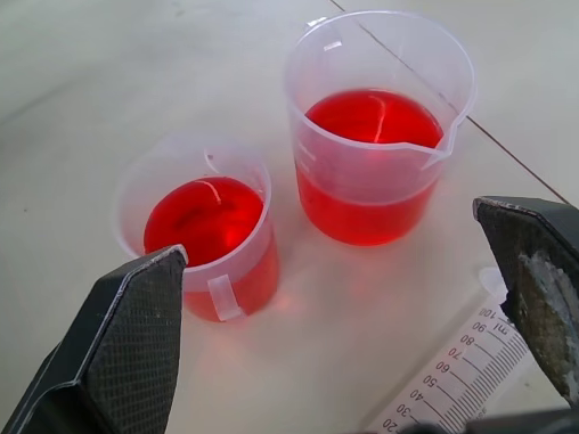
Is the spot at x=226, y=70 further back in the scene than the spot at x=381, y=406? Yep.
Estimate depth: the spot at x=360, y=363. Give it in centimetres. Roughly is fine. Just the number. 24
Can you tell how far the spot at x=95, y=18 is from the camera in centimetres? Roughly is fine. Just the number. 40
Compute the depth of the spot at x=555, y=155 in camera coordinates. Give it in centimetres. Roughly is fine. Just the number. 31
